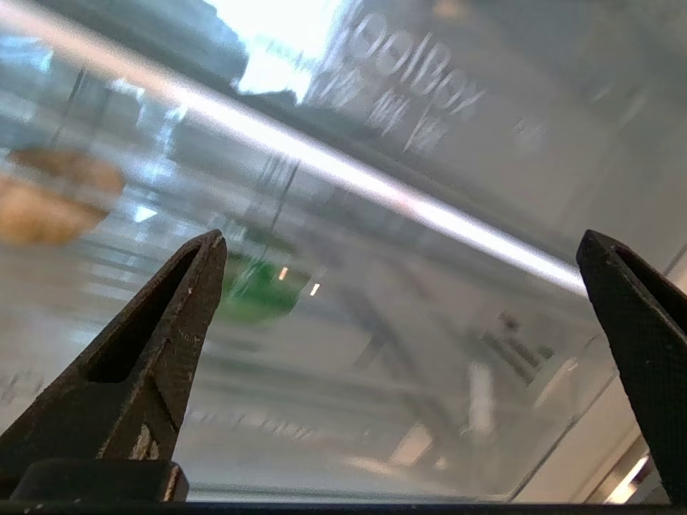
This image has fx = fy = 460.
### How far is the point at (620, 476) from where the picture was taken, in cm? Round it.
27 centimetres

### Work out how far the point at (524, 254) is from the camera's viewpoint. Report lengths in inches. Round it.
9 inches

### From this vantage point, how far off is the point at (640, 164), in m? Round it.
0.22 metres

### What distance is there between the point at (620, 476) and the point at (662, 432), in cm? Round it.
24 centimetres

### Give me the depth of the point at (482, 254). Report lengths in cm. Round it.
22 centimetres

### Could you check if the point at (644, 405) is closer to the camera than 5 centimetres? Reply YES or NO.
NO

